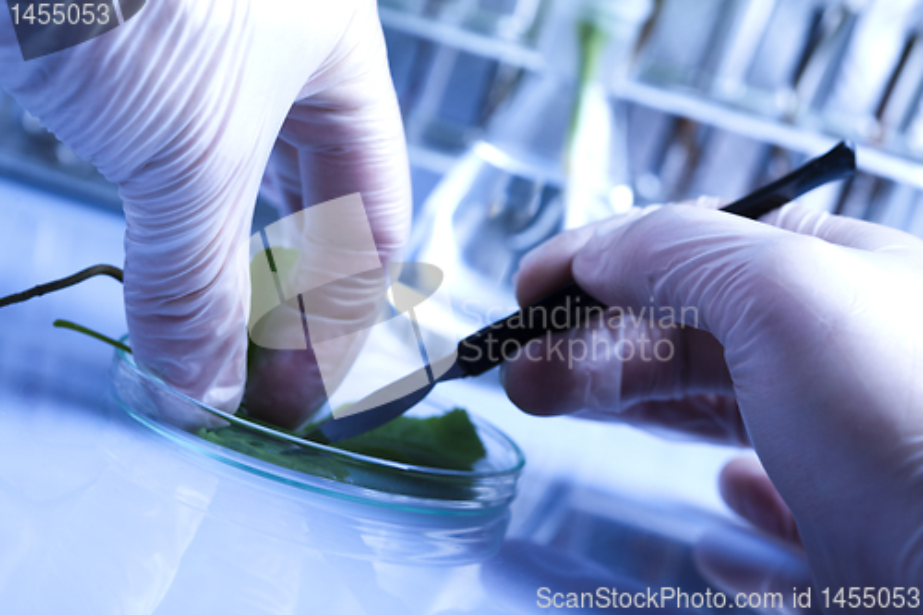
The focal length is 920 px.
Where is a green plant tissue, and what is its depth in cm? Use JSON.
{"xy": [379, 442], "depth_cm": 23.4}
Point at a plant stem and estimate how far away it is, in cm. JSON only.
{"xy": [91, 333], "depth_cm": 22.8}
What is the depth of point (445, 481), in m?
0.21
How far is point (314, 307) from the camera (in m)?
0.26
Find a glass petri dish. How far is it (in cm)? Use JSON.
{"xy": [322, 458], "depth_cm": 20.0}
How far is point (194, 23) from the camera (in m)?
0.19
